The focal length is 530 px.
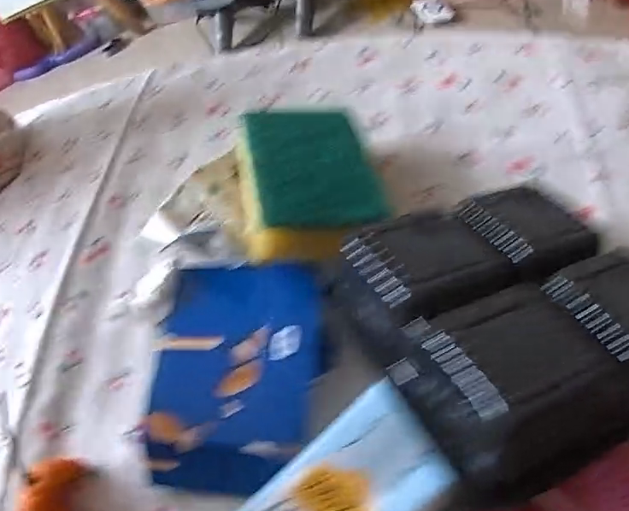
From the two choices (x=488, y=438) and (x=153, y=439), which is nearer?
(x=488, y=438)

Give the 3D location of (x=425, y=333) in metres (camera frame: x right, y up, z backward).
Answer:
(0.032, -0.021, -0.148)

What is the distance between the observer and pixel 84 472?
0.693 feet

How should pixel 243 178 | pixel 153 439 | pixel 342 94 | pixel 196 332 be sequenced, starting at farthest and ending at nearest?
1. pixel 342 94
2. pixel 243 178
3. pixel 196 332
4. pixel 153 439

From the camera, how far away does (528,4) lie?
3.134 feet

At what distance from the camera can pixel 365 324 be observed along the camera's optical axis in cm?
18.2

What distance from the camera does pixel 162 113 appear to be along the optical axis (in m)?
0.361

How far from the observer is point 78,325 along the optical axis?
0.263 metres

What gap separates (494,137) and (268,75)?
16.2cm

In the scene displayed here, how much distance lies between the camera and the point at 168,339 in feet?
0.737

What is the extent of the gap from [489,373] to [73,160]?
0.327m

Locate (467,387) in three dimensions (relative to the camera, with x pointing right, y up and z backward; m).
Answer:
(0.041, -0.033, -0.132)

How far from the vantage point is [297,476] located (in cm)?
15.9

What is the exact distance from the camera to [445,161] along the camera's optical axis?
27.8 centimetres

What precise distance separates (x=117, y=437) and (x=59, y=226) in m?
0.157

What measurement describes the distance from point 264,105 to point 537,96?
173 mm

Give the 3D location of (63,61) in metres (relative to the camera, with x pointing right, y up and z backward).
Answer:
(-0.629, 0.561, -1.241)

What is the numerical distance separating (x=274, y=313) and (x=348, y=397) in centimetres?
4.7

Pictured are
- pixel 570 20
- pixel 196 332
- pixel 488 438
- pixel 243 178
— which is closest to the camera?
pixel 488 438

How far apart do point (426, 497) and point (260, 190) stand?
0.478 feet

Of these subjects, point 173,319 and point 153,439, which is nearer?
point 153,439

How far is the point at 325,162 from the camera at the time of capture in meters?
0.245

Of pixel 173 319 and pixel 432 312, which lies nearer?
pixel 432 312
